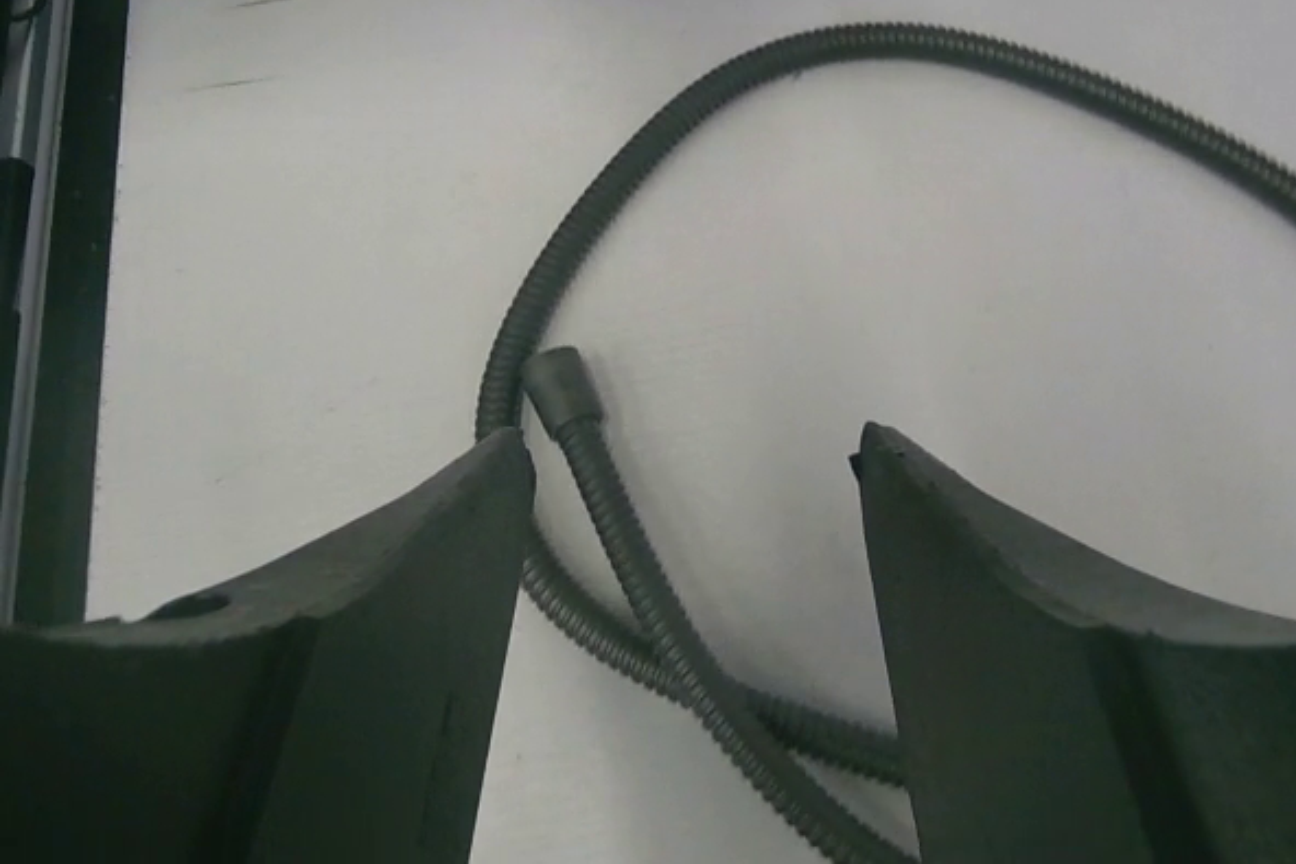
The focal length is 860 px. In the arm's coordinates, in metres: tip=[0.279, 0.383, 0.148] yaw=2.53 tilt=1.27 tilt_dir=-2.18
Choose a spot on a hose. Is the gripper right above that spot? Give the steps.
Hose: pixel (756, 727)
Where the gripper would land: (709, 567)
Offset right in the picture: about 0.014 m
Offset up in the picture: about -0.048 m
Picture right, in the arm's axes = (cos(yaw), sin(yaw)) = (cos(2.53), sin(2.53)) = (-0.819, 0.574)
Picture up, in the arm's axes = (-sin(yaw), cos(yaw)) = (-0.574, -0.819)
Move = offset right * picture right + offset up * picture up = 0.014 * (-0.819, 0.574) + (-0.048) * (-0.574, -0.819) = (0.016, 0.047) m
New position = tip + move = (0.279, 0.383) + (0.016, 0.047) = (0.295, 0.430) m
Length of the move = sqrt(0.016^2 + 0.047^2) = 0.050 m
Lined up (within 0.02 m)? 0.050 >= 0.02, so no
